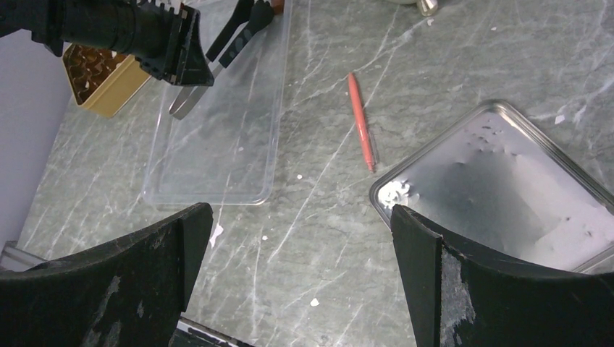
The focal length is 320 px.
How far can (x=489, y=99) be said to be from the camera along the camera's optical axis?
0.35 meters

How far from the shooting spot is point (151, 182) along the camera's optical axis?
53.6 cm

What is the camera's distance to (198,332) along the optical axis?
42.9cm

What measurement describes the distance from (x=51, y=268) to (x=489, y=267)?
100mm

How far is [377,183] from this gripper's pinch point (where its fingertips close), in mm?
246

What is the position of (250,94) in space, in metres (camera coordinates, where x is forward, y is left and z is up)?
(0.498, 0.099, 0.124)

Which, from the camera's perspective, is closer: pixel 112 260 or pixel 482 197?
pixel 112 260

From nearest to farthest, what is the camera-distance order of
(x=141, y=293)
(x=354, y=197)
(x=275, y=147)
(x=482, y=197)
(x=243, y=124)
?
1. (x=141, y=293)
2. (x=482, y=197)
3. (x=354, y=197)
4. (x=275, y=147)
5. (x=243, y=124)

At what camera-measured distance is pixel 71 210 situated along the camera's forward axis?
60.6 cm

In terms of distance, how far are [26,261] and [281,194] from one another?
57.6 cm

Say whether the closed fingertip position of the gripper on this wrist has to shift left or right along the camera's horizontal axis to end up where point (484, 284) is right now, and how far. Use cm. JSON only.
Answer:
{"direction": "right", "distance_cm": 4.4}

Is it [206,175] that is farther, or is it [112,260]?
[206,175]

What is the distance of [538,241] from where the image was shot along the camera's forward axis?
0.31 metres

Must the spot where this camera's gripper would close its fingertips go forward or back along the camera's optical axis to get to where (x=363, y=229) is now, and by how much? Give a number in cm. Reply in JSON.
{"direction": "forward", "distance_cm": 22.6}

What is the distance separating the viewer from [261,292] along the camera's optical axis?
1.334 feet

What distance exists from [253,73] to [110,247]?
1.496ft

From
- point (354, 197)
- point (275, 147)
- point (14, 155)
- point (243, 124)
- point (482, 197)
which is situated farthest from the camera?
point (14, 155)

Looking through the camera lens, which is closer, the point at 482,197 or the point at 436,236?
the point at 436,236

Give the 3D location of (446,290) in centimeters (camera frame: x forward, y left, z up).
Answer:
(8.8, -3.8, -3.3)

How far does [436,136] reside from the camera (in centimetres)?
36.8

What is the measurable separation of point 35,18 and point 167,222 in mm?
300

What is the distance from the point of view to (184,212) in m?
0.12

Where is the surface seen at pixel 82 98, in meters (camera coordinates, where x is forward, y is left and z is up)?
(0.607, 0.449, 0.144)

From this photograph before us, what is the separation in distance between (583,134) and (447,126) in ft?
0.42

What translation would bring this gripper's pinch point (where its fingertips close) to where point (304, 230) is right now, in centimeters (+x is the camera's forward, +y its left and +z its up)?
(25.5, 0.5, -5.7)

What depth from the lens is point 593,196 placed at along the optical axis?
297 mm

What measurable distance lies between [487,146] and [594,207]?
109 mm
